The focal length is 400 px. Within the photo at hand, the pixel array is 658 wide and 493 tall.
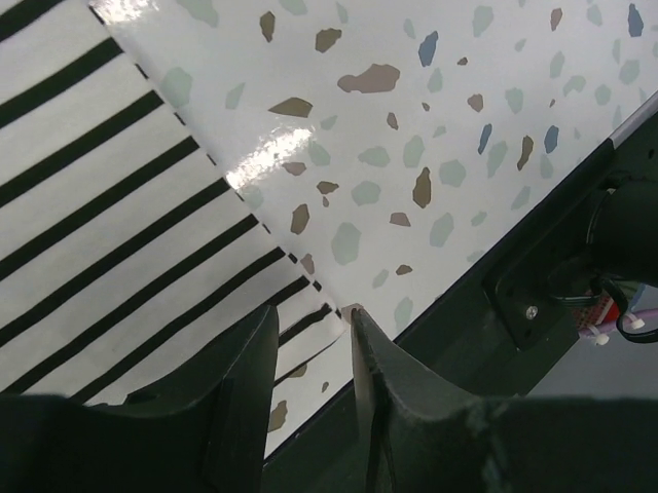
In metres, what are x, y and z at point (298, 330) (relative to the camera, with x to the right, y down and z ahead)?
(-0.018, 0.039, 0.196)

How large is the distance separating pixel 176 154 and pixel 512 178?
0.182 meters

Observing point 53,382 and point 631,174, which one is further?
point 631,174

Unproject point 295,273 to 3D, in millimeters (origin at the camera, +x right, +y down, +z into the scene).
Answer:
(-19, 11, 187)

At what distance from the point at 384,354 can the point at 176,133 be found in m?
0.111

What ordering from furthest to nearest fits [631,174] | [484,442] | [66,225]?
[631,174] → [66,225] → [484,442]

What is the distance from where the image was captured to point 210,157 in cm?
15.7

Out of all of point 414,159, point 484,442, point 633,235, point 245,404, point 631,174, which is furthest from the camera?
point 631,174

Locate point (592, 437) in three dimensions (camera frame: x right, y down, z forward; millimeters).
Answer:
(20, 15, 31)

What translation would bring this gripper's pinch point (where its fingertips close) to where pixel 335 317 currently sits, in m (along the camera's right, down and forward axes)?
(0.008, 0.010, 0.056)

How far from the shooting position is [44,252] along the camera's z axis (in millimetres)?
140

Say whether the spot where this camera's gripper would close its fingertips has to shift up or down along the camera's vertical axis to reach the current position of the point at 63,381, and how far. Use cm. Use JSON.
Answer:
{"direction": "down", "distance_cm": 2.7}

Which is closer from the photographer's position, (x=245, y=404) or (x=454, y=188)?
(x=245, y=404)

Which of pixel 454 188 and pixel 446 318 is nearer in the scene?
pixel 454 188

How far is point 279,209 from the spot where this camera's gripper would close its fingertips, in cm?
5.3

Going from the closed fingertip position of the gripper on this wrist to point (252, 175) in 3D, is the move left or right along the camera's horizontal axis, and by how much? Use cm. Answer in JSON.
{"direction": "left", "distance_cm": 2.6}

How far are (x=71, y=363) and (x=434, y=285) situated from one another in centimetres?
17.7

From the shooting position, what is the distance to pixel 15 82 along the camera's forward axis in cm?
12.4

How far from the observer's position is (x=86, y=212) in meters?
0.143

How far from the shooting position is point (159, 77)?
5.57 inches

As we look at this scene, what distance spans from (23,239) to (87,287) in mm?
26

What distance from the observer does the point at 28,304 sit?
142 millimetres

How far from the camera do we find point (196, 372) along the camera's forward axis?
0.281ft

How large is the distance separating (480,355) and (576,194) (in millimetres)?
119

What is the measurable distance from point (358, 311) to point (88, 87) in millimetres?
120

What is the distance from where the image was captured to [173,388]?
0.076m

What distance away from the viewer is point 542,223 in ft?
0.812
